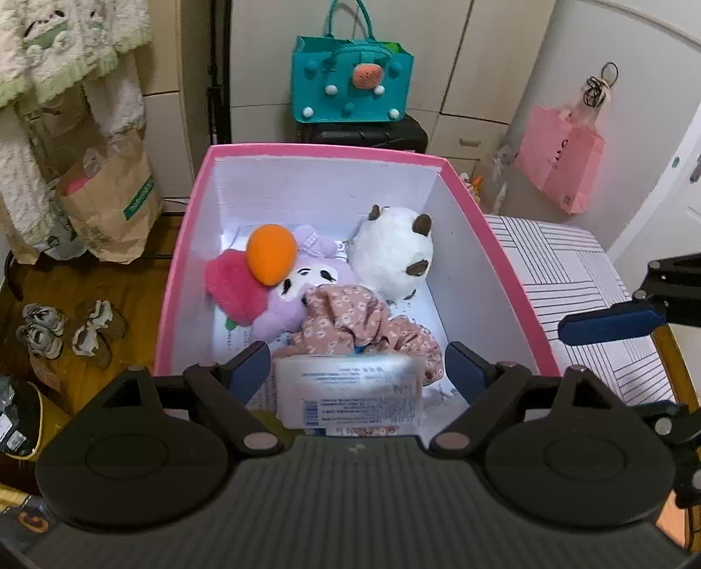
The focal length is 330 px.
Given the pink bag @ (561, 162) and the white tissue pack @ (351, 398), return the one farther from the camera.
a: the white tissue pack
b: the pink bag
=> b
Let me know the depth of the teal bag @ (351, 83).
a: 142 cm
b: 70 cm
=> b
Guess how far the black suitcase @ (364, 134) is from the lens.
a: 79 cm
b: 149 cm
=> a
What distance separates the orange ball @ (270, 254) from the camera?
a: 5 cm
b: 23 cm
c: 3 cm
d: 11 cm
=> b
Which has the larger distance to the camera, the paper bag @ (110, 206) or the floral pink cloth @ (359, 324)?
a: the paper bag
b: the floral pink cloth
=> a
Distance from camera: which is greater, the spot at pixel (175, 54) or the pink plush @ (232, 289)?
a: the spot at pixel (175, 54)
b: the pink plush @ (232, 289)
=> a
